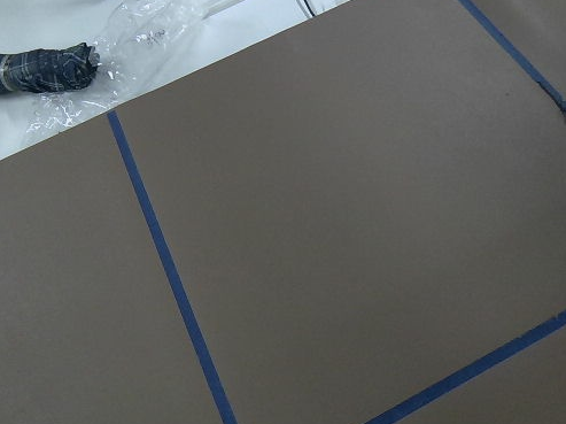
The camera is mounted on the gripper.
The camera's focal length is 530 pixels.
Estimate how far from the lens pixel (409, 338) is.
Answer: Roughly 434 millimeters.
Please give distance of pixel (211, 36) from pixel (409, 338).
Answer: Roughly 513 millimeters.
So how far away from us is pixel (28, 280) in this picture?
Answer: Roughly 511 millimeters.
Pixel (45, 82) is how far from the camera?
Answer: Roughly 711 millimeters.
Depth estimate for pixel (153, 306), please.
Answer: Roughly 481 millimeters.
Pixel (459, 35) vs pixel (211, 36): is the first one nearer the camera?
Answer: Yes.
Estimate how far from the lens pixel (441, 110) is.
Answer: Roughly 519 millimeters.
